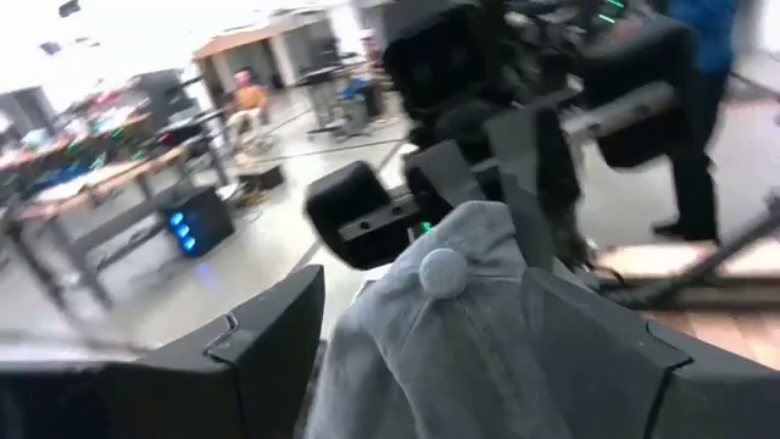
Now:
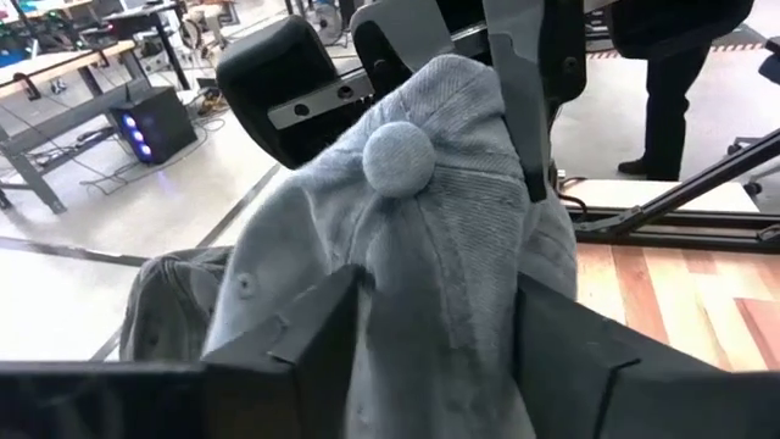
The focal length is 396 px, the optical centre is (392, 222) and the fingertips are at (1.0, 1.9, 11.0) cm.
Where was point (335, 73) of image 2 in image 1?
[389, 198]
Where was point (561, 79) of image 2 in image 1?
[558, 192]
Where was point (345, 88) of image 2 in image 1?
[397, 208]
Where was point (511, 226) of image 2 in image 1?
[528, 312]
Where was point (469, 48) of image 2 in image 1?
[485, 177]
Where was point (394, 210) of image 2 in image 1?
[444, 307]
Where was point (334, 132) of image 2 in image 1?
[391, 244]
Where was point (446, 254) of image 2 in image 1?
[485, 334]
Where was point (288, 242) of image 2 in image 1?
[363, 341]
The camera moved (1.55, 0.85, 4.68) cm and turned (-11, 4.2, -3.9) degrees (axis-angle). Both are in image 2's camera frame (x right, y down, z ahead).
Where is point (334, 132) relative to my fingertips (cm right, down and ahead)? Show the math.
In image 1: (391, 244)
Lens distortion: small
Without the rotation = (391, 244) rotated by (11, -4.2, 3.9) degrees = (363, 166)
Parallax in y = 166 - 132 = 34 px
Pixels from centre = 166 - 222 = -56 px
Depth = (focal length * move down - pixels from centre * move ahead) / parallax = (396 * 0.85 - (-56) * 4.68) / 34 = (336.6 - (-262.08)) / 34 = 598.68 / 34 = 17.6 cm
Right of the camera = (x - centre x) * depth / focal length = (334 - 392) * 17.6 / 396 = -2.6 cm
Down from the camera = (y - centre y) * depth / focal length = (132 - 222) * 17.6 / 396 = -4.0 cm
Offset = (right, down, depth) - fingertips = (-2.6, -4.0, 17.6) - (1.0, 1.9, 11.0) = (-3.6, -5.9, 6.6) cm
Would the fingertips close on that exact spot? no
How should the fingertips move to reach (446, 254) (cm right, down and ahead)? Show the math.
In image 1: (485, 334)
Lens distortion: small
Without the rotation = (485, 334) rotated by (11, -4.2, 3.9) degrees = (447, 259)
Parallax in y = 259 - 254 = 5 px, too small to triangulate
Depth ~ 9.1 cm
Right of the camera = (x - centre x) * depth / focal length = (446 - 392) * 9.1 / 396 = 1.2 cm
Down from the camera = (y - centre y) * depth / focal length = (254 - 222) * 9.1 / 396 = 0.7 cm
Offset = (right, down, depth) - fingertips = (1.2, 0.7, 9.1) - (1.0, 1.9, 11.0) = (0.2, -1.2, -1.9) cm
Would the fingertips close on that exact spot? maybe
